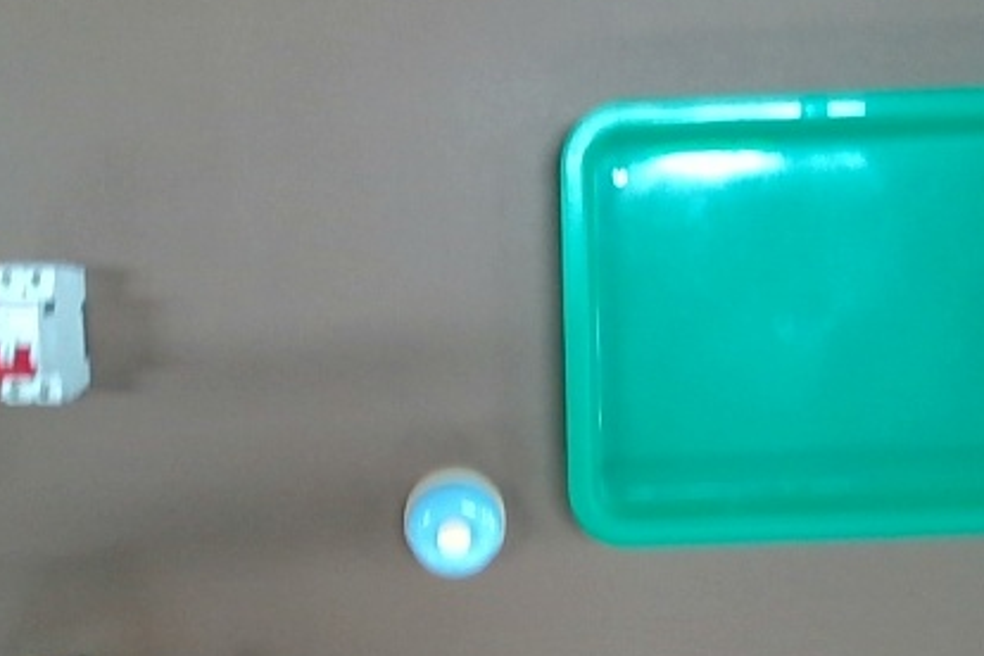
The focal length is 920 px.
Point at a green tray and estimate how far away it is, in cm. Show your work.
Position in the image: (849, 305)
Edges: (846, 93), (862, 535)
Size in pixels = sqrt((862 - 846)**2 + (535 - 93)**2) = 442 px
Physical size ~ 26.6 cm
Distance from the camera = focal length * physical size / size in pixels = 920 * 26.6 / 442 = 55.4 cm
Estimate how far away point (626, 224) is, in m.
0.56
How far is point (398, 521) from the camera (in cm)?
59.8
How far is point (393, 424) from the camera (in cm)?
58.7
